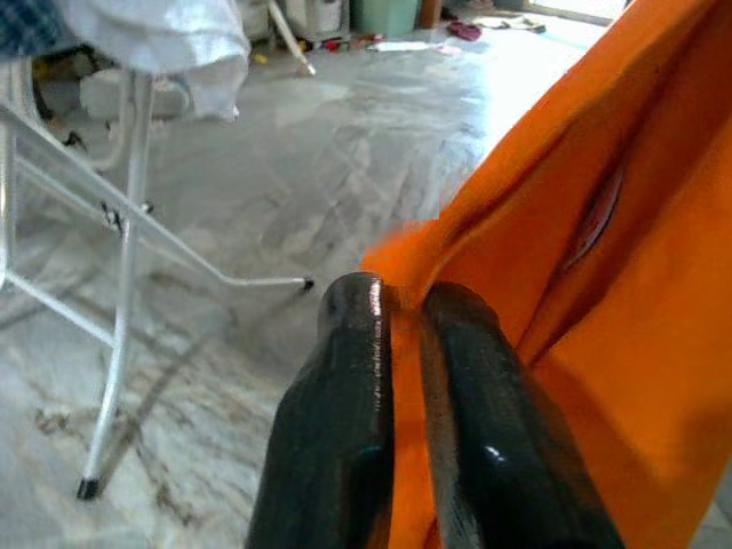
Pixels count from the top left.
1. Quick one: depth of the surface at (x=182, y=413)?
0.861 meters
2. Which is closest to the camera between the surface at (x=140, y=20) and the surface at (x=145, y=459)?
the surface at (x=140, y=20)
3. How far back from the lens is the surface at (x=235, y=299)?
1.061 meters
